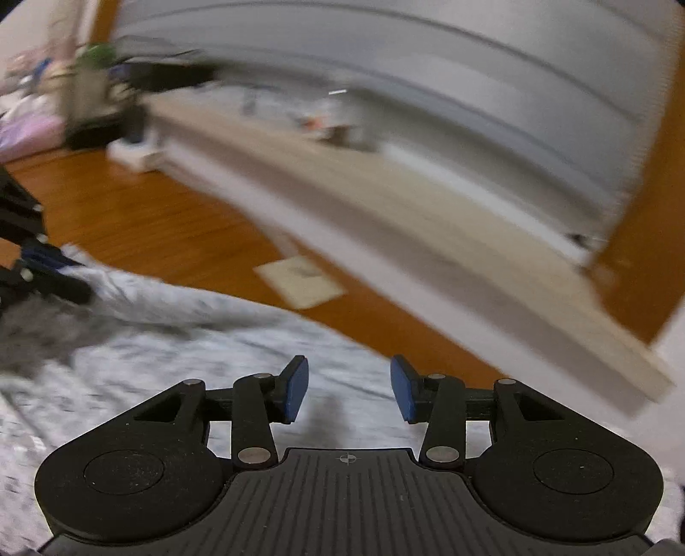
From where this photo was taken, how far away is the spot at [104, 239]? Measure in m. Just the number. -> 0.241
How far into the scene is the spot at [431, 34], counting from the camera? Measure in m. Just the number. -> 0.270
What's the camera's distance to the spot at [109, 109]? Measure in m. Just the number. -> 0.467
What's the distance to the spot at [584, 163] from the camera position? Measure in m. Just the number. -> 0.245
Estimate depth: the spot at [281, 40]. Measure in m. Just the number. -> 0.353
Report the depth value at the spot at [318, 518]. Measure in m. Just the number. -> 0.041
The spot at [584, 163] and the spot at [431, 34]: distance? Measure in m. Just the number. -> 0.220
